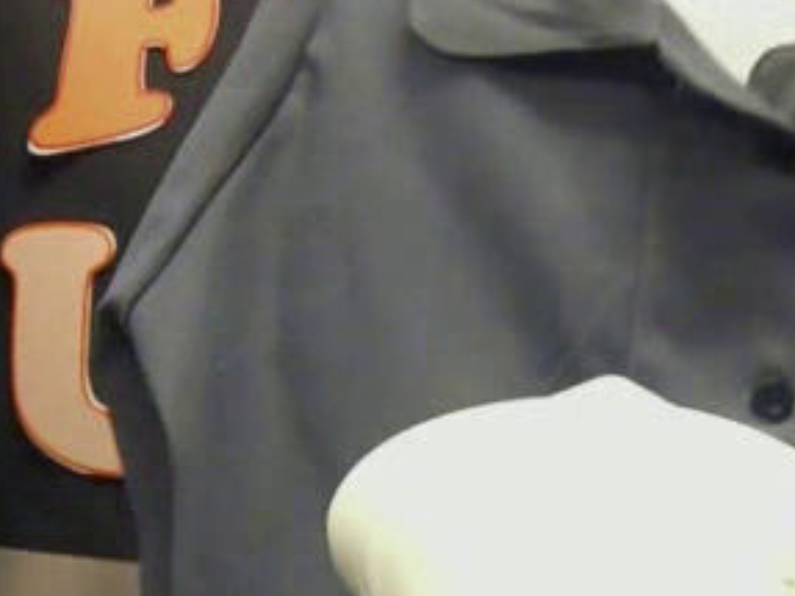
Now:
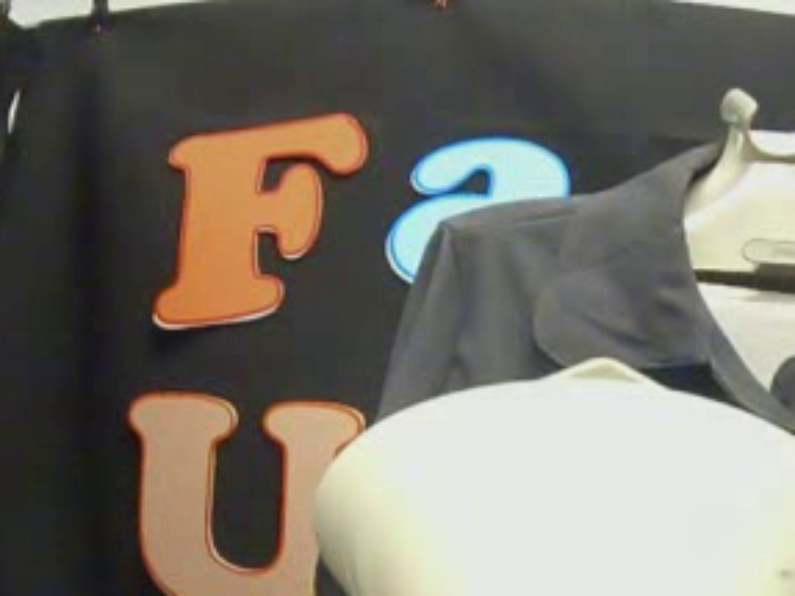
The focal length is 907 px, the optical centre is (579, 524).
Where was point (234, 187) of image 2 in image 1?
[123, 5]
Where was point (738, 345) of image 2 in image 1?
[699, 32]
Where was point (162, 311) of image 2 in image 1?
[38, 137]
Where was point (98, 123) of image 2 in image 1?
out of view
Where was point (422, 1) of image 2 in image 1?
out of view
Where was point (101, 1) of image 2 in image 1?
out of view
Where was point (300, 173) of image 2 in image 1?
out of view
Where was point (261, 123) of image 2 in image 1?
out of view
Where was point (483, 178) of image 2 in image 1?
out of view
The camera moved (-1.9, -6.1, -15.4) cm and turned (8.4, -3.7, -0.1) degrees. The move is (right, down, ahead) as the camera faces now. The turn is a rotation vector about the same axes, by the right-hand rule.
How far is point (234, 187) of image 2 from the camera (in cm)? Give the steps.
Same point in image 1: (123, 5)
Lens distortion: too large to triangulate
Depth ≈ 113.8 cm
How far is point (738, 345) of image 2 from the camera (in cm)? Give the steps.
Same point in image 1: (699, 32)
Lens distortion: too large to triangulate
Depth ≈ 48.7 cm
